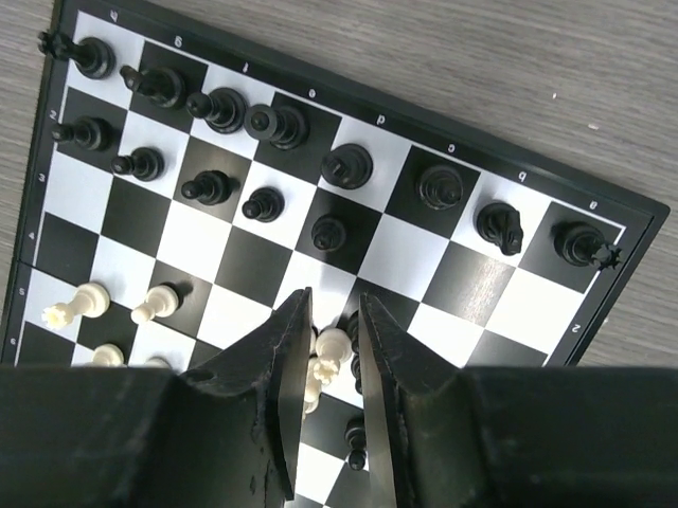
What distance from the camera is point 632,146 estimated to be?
0.177 meters

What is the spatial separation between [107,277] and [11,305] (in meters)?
0.064

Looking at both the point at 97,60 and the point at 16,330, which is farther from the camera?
the point at 16,330

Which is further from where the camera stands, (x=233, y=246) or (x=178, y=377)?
(x=233, y=246)

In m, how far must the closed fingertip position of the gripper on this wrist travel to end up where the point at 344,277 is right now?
0.042

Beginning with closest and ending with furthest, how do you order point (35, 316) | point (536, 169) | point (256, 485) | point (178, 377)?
point (178, 377)
point (256, 485)
point (536, 169)
point (35, 316)

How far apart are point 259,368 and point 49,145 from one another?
188 mm

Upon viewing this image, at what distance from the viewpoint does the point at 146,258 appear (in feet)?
0.667

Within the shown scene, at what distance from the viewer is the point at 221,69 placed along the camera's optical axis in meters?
0.178

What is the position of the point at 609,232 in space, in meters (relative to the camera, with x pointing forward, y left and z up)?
(0.171, -0.112, 0.009)

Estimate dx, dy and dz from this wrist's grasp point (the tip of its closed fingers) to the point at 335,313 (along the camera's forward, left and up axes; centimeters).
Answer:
(4.6, 0.0, -1.0)

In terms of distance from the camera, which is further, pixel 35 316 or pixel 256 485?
pixel 35 316

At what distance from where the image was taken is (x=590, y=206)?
0.557ft

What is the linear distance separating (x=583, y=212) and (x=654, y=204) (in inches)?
1.09

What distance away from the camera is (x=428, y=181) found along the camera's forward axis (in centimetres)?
16.7

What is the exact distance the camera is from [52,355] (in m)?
0.225

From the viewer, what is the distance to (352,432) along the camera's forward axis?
205 millimetres

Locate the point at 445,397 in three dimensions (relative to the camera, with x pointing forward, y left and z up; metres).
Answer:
(0.041, -0.010, -0.014)

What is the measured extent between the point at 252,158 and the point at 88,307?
0.112 metres

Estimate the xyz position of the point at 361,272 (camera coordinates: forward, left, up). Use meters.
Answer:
(0.189, -0.010, -0.009)

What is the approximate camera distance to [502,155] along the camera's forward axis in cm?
17.0

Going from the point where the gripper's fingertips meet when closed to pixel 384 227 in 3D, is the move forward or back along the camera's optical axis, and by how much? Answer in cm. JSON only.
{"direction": "forward", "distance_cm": 3.4}

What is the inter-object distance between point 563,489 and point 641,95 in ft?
0.656

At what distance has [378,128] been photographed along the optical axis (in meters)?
0.174

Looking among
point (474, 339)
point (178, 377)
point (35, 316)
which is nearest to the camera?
point (178, 377)

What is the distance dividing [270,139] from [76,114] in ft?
0.357

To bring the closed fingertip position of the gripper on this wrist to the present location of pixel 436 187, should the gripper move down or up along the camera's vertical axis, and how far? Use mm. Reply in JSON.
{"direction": "up", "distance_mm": 42}
